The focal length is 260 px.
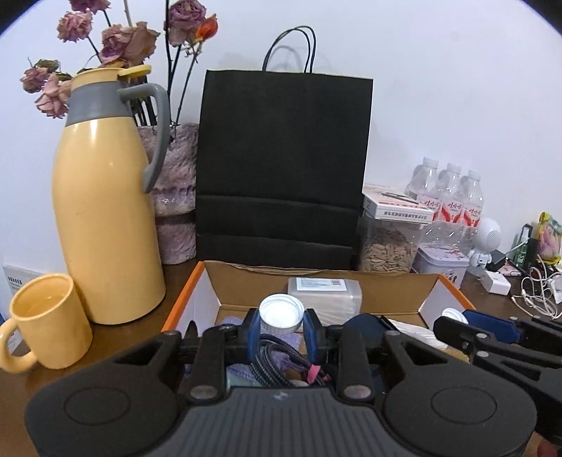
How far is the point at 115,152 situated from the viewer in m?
0.224

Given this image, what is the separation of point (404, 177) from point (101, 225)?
52.2 cm

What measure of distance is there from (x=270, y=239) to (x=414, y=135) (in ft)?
1.161

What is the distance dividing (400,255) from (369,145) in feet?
0.708

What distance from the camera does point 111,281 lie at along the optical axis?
261 millimetres

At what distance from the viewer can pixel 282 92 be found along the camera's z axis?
32.5cm

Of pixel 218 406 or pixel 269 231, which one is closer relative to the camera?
pixel 218 406

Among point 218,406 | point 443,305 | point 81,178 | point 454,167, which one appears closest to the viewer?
point 218,406

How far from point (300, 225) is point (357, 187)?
0.105 meters

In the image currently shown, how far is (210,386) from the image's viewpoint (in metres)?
0.062

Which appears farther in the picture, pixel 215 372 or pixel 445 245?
pixel 445 245

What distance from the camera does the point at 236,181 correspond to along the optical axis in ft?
1.240

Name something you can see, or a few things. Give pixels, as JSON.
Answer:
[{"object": "clear plastic container", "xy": [325, 293]}, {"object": "braided cable", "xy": [267, 358]}]

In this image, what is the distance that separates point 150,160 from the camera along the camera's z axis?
0.339m

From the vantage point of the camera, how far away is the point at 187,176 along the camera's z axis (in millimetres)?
380

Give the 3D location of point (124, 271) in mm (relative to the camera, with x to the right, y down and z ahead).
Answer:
(-187, 20, 269)

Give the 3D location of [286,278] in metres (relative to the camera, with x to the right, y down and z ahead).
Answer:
(0.005, 0.029, 0.317)

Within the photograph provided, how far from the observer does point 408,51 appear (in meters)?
0.353
